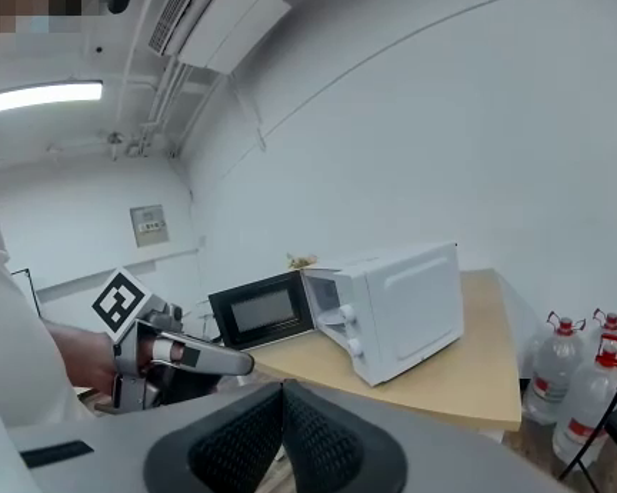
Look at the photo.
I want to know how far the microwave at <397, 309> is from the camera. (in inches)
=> 15.6
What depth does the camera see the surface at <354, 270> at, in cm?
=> 40.8
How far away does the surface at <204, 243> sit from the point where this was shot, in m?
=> 2.812
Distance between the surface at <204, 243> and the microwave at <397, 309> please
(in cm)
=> 290.9
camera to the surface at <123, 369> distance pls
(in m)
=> 0.145
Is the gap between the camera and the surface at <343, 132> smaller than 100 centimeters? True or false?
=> false
